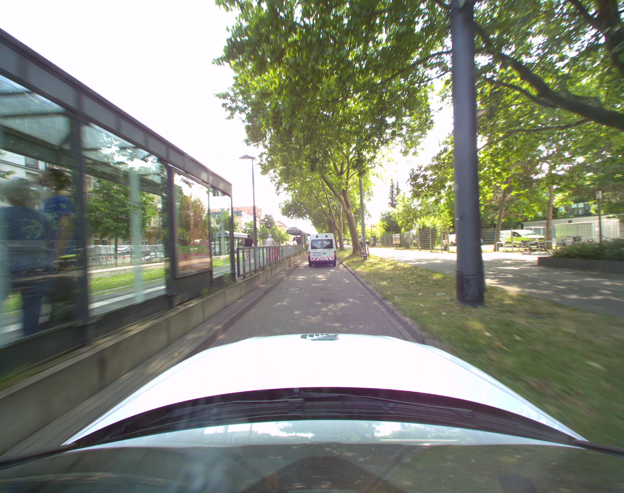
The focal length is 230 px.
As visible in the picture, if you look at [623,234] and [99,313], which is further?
[623,234]

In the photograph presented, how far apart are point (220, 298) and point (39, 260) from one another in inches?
121

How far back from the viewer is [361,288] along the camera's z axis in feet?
26.4

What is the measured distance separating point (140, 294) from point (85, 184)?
1.49m

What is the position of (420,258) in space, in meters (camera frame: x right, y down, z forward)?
(6.74, 0.85, 15.16)

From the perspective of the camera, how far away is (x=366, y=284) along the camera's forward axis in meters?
8.34

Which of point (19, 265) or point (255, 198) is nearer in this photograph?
point (19, 265)

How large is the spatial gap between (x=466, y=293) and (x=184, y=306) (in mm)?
5472

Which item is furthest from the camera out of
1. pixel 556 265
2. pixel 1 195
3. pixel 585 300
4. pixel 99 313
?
pixel 556 265

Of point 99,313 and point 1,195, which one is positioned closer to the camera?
point 1,195

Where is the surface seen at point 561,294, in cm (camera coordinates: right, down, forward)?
(523, 105, 498)

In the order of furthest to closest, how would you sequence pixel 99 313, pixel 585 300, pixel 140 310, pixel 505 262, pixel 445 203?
pixel 445 203
pixel 505 262
pixel 585 300
pixel 140 310
pixel 99 313

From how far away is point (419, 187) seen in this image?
1444cm

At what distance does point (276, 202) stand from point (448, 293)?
43.9 m

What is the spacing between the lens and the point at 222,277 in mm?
5840

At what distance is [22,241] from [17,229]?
0.41ft

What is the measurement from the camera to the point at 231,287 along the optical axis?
5744 mm

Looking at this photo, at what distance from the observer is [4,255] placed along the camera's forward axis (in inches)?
81.4

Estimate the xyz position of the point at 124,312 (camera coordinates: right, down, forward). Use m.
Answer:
(-2.41, 0.83, 2.93)

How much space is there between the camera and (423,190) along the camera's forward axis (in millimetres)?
15528

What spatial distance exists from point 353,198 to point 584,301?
36.4 m

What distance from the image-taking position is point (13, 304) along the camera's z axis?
195 cm

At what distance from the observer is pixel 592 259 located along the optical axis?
288 inches
